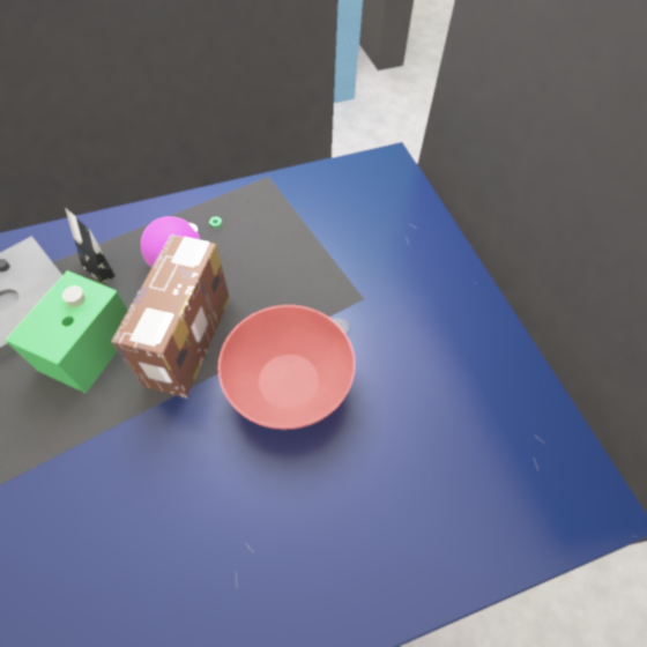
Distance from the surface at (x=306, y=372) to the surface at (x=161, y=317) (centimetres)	16 cm
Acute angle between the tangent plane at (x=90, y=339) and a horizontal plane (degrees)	90 deg
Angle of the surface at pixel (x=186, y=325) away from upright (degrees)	0 deg
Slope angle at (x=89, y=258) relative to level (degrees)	77 deg
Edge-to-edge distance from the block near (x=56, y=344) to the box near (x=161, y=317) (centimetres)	4 cm
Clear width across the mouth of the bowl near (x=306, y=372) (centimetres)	13 cm
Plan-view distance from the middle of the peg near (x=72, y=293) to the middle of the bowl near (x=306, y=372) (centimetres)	22 cm
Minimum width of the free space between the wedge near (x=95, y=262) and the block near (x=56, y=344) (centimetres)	3 cm
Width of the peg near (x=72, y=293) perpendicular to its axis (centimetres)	2 cm
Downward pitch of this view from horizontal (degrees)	59 deg
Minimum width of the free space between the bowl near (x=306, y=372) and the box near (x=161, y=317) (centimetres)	3 cm
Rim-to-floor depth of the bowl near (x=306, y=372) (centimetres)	4 cm
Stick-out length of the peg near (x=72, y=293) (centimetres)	1 cm
